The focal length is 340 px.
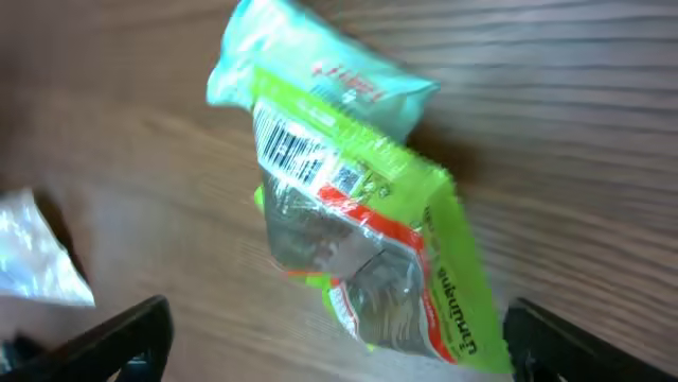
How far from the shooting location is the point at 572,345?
0.07 metres

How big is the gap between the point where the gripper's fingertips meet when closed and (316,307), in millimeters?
182

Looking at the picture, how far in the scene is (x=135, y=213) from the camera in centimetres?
32.9

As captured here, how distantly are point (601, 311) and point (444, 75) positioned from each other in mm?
156

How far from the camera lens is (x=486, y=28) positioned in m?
0.18

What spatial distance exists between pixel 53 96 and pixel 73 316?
10.64 inches

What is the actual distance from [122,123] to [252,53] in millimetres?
183

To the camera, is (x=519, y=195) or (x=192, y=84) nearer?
(x=519, y=195)

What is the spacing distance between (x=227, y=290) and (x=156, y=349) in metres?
0.22

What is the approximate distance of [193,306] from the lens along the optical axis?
326 millimetres

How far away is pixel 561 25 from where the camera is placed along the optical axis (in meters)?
0.17

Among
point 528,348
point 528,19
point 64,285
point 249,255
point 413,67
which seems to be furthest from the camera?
point 64,285

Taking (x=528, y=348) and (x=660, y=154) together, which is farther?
(x=660, y=154)

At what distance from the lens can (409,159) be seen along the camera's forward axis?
0.450 ft

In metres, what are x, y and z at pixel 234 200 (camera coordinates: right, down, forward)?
(-0.081, 0.009, 0.274)

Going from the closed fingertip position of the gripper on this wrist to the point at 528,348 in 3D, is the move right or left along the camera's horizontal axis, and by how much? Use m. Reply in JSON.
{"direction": "right", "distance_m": 0.047}

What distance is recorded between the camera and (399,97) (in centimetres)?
18.6

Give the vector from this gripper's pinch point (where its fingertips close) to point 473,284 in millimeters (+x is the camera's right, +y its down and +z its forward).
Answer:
(51, 1, 32)

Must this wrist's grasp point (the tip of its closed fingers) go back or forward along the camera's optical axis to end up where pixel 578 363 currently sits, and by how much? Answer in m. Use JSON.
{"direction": "back", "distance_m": 0.029}

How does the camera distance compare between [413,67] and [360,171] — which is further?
[413,67]

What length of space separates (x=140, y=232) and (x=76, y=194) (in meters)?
0.10

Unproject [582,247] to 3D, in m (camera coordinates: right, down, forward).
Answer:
(0.133, 0.032, 0.184)

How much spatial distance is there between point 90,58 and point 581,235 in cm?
39.7

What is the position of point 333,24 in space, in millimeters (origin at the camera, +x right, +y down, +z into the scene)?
(-2, -101, 210)

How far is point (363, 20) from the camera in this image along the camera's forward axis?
0.20 metres

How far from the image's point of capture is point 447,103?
195 mm

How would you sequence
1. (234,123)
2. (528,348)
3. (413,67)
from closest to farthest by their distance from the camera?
(528,348) → (413,67) → (234,123)
